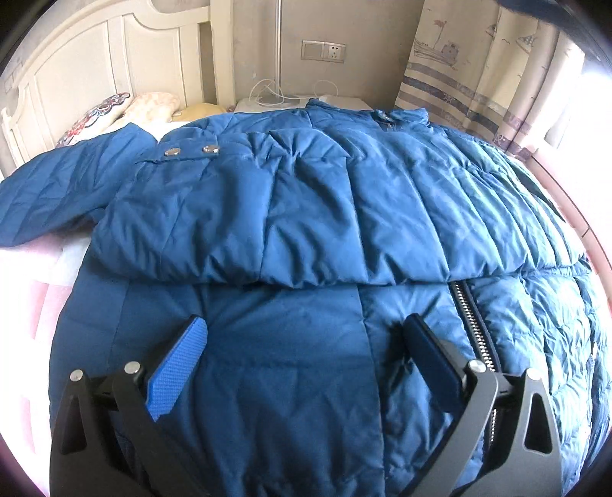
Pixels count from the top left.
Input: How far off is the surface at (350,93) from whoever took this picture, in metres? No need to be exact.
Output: 0.84 m
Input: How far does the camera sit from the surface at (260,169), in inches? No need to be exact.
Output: 5 in
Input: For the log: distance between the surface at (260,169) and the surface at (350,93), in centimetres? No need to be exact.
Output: 97 cm
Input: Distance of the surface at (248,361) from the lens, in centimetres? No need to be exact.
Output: 10 cm
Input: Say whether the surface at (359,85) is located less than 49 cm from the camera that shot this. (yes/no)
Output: no
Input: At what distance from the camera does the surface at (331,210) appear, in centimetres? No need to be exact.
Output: 13 cm
